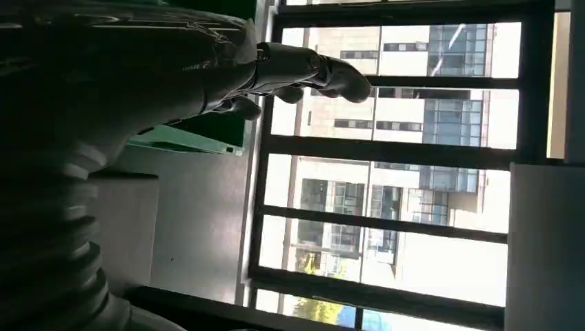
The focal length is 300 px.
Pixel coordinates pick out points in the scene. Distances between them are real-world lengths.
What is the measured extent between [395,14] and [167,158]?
2171 millimetres

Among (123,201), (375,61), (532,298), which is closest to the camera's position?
(123,201)

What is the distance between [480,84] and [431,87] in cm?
30.4

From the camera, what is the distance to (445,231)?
1.908 metres

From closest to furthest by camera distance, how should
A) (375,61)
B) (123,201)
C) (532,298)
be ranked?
(123,201)
(532,298)
(375,61)

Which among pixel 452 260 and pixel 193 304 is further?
pixel 452 260

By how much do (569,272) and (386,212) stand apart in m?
1.001

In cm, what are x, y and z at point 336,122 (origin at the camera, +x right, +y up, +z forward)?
(29.9, 33.6, 225.6)

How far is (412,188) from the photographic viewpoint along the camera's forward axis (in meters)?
2.042

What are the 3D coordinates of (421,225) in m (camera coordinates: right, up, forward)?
(0.826, -0.390, 1.961)

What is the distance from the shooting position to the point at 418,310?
181.6 cm

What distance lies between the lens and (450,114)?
203.9cm

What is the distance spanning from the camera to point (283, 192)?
226.4 centimetres

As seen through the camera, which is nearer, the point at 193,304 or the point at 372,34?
the point at 193,304

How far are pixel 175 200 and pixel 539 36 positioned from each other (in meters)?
2.431

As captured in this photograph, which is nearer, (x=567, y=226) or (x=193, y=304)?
(x=193, y=304)

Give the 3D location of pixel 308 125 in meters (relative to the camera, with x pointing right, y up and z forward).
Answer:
(0.081, 0.322, 2.307)

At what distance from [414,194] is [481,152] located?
20.09 inches

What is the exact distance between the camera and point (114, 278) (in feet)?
1.066

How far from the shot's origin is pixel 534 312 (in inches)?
62.00

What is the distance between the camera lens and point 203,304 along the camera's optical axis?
33.6 cm

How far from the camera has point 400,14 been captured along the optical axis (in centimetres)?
208.5

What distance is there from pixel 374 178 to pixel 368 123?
16.22 inches
